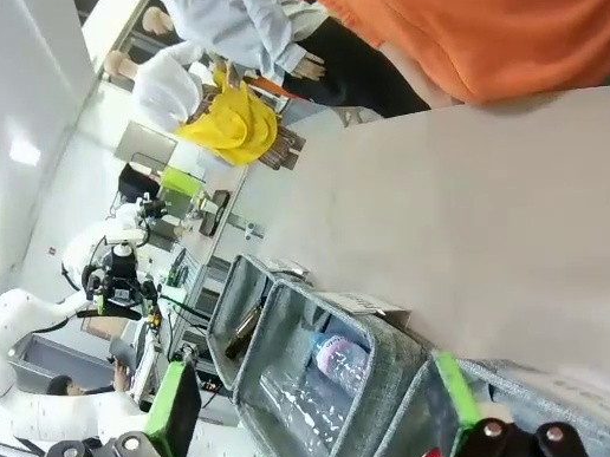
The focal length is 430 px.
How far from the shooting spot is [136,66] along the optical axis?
7.318ft

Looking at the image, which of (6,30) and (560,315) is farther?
(6,30)

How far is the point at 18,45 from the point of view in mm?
2432

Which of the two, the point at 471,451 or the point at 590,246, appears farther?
the point at 590,246

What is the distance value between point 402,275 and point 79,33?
4.390 m

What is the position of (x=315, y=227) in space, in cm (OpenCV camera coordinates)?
(2.0, -0.3, 85.2)

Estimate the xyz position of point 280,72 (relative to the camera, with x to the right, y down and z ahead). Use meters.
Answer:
(-0.073, -0.476, 1.247)

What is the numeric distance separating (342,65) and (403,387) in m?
1.024

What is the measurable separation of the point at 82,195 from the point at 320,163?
4795 millimetres

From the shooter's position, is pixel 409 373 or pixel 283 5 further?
pixel 283 5

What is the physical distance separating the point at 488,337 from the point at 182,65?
7.908ft

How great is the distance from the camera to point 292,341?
0.666 meters

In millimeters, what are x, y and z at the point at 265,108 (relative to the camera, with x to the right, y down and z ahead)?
(-245, -755, 2603)

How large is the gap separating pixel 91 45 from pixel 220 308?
4.872 meters

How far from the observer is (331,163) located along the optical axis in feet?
2.993

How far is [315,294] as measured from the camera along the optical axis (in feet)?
1.756

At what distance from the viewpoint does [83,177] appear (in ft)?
16.026

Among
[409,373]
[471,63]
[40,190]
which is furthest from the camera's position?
[40,190]

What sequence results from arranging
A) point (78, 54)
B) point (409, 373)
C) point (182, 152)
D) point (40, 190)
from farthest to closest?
point (182, 152) > point (40, 190) > point (78, 54) > point (409, 373)

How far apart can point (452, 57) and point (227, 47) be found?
2.953 feet

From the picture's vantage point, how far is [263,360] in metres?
0.653

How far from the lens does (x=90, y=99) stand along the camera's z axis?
5.021 metres

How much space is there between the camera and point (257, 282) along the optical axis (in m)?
0.958
